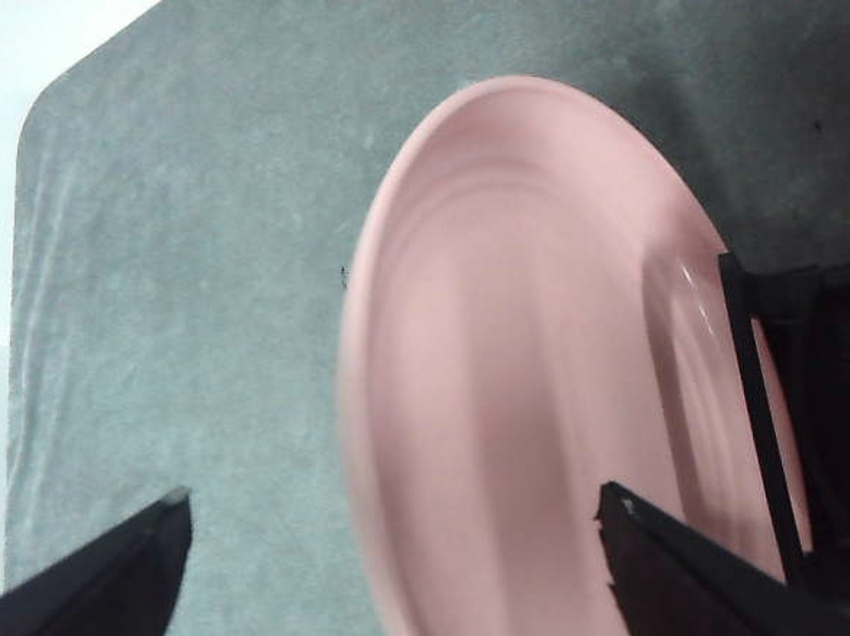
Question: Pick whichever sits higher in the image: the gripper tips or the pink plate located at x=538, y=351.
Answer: The pink plate located at x=538, y=351.

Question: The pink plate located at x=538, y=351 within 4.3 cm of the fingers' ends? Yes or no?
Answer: No.

